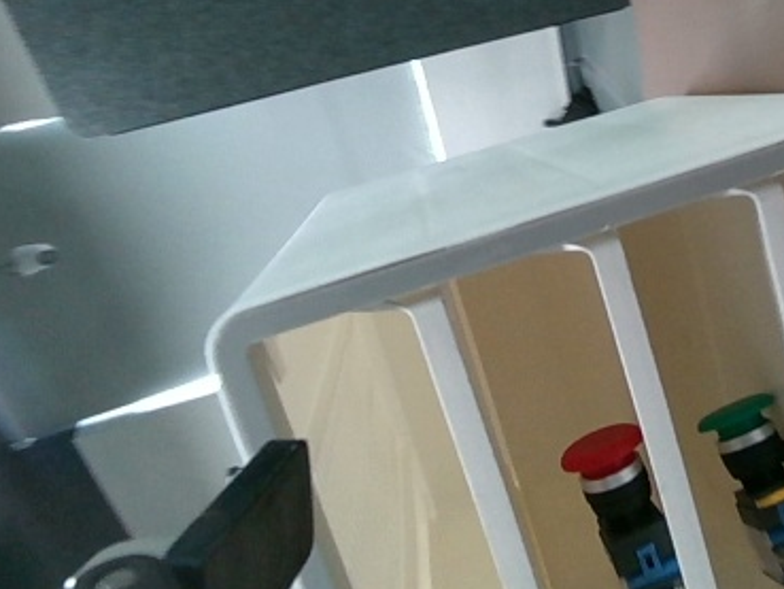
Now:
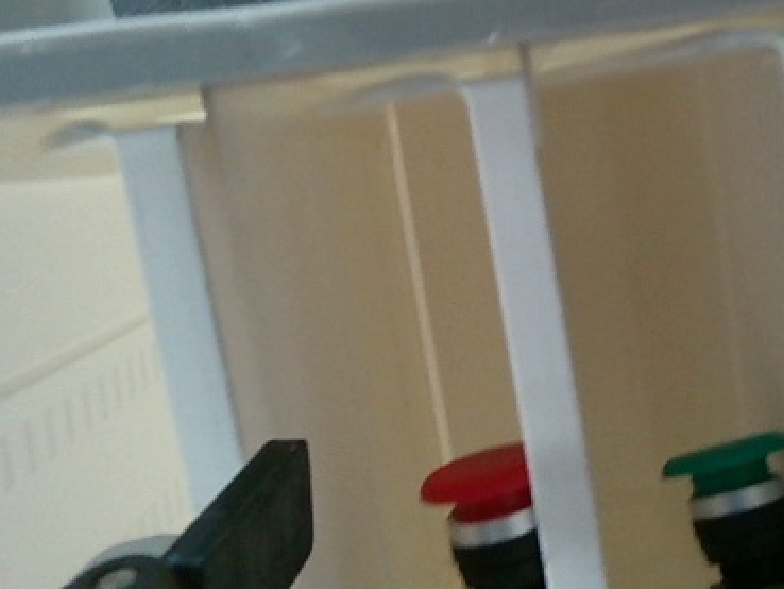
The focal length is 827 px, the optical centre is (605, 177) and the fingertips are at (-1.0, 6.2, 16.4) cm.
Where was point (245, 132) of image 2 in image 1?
[469, 281]
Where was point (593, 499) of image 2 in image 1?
[681, 455]
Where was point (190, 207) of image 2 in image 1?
[453, 336]
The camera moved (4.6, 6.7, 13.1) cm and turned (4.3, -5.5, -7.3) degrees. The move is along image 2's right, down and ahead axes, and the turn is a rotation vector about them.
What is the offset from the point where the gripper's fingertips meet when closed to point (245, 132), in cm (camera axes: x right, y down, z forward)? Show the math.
Same point in image 1: (469, 281)
Lens distortion: small
Without the rotation = (469, 281) rotated by (-4.3, 5.5, 7.3) degrees = (532, 330)
Parallax in x = 532 - 245 = 287 px
Pixels from centre = 532 - 605 = -73 px
Depth = (focal length * move right - pixels from centre * move ahead) / parallax = (827 * 4.6 - (-73) * 13.1) / 287 = (3804.2 - (-956.3)) / 287 = 4760.5 / 287 = 16.6 cm
Right of the camera = (x - centre x) * depth / focal length = (245 - 605) * 16.6 / 827 = -7.2 cm
Down from the camera = (y - centre y) * depth / focal length = (132 - 177) * 16.6 / 827 = -0.9 cm
Offset = (right, down, depth) - fingertips = (-7.2, -0.9, 16.6) - (-1.0, 6.2, 16.4) = (-6.2, -7.1, 0.2) cm
Is that point where the fingertips would close? no
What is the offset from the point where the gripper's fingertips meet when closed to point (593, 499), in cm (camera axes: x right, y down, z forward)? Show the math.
Same point in image 1: (681, 455)
Lens distortion: small
Without the rotation = (681, 455) rotated by (-4.3, 5.5, 7.3) degrees = (724, 543)
Parallax in x = 724 - 593 = 131 px
Pixels from centre = 724 - 605 = 119 px
Depth = (focal length * move right - pixels from centre * move ahead) / parallax = (827 * 4.6 - 119 * 13.1) / 131 = (3804.2 - 1558.9) / 131 = 2245.3 / 131 = 17.1 cm
Right of the camera = (x - centre x) * depth / focal length = (593 - 605) * 17.1 / 827 = -0.2 cm
Down from the camera = (y - centre y) * depth / focal length = (499 - 177) * 17.1 / 827 = 6.7 cm
Offset = (right, down, depth) - fingertips = (-0.2, 6.7, 17.1) - (-1.0, 6.2, 16.4) = (0.8, 0.5, 0.7) cm
Is that point where the fingertips would close? maybe
